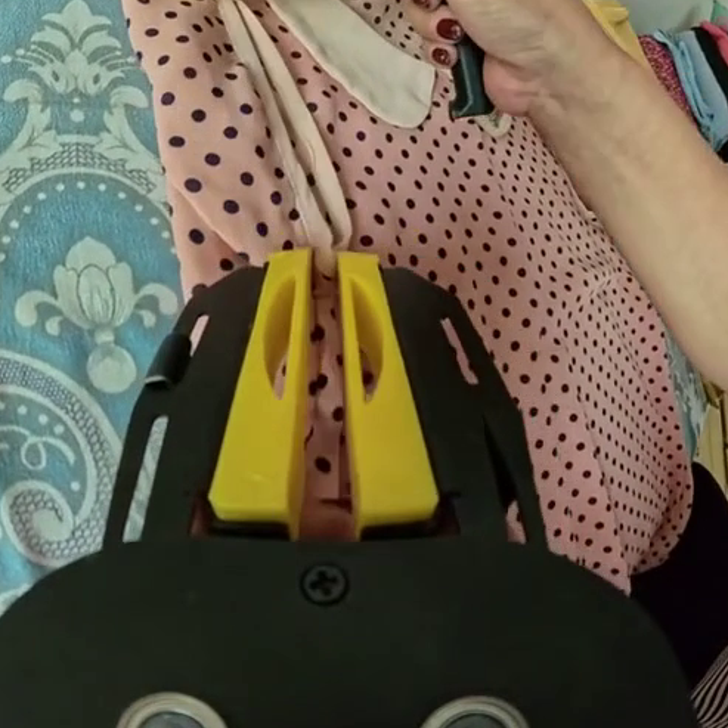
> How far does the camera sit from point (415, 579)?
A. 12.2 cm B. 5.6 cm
B
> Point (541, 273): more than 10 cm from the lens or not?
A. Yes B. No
A
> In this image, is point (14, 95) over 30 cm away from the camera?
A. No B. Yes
A
